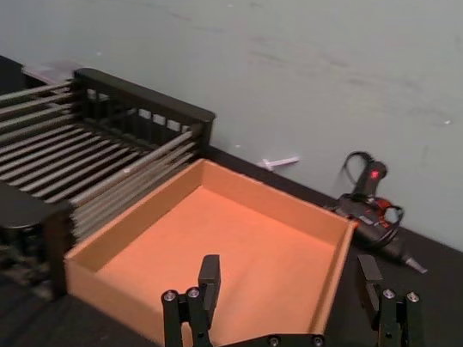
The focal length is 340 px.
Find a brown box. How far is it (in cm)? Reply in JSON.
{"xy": [281, 246], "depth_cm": 37.6}
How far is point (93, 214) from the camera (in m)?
0.281
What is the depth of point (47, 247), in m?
0.235
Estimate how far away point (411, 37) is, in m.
0.384
